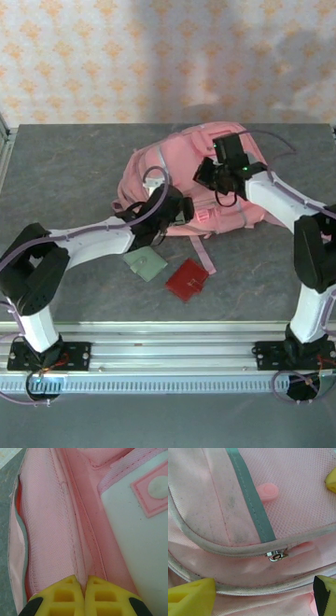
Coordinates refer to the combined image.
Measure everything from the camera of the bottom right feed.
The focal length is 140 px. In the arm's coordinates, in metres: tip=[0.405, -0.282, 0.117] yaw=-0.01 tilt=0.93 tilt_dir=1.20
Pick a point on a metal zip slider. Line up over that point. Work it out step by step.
Metal zip slider: pixel (278, 555)
Going straight down, the gripper lands at: (264, 583)
Offset right in the image: about 0.003 m
Offset up in the image: about 0.016 m
Image right, in the arm's axes = (cos(yaw), sin(yaw)) = (cos(-0.01), sin(-0.01)) = (1.000, -0.010)
Image up, in the arm's axes = (-sin(yaw), cos(yaw)) = (0.010, 1.000)
Move = offset right * image right + offset up * image up = 0.003 * (1.000, -0.010) + 0.016 * (0.010, 1.000) = (0.003, 0.016) m
New position = tip + move = (0.405, -0.282) + (0.003, 0.016) = (0.408, -0.266) m
Distance to move = sqrt(0.003^2 + 0.016^2) = 0.016 m
Lined up to begin with (within 0.02 m)? 0.016 < 0.02, so yes
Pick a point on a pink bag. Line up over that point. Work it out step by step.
Pink bag: pixel (223, 500)
Going straight down, the gripper lands at: (264, 583)
Offset right in the image: about -0.035 m
Offset up in the image: about 0.054 m
Image right, in the arm's axes = (cos(yaw), sin(yaw)) = (cos(-0.01), sin(-0.01)) = (1.000, -0.010)
Image up, in the arm's axes = (-sin(yaw), cos(yaw)) = (0.010, 1.000)
Move = offset right * image right + offset up * image up = -0.035 * (1.000, -0.010) + 0.054 * (0.010, 1.000) = (-0.034, 0.054) m
New position = tip + move = (0.405, -0.282) + (-0.034, 0.054) = (0.371, -0.228) m
Distance to move = sqrt((-0.034)^2 + 0.054^2) = 0.064 m
Lined up to begin with (within 0.02 m)? 0.064 >= 0.02, so no
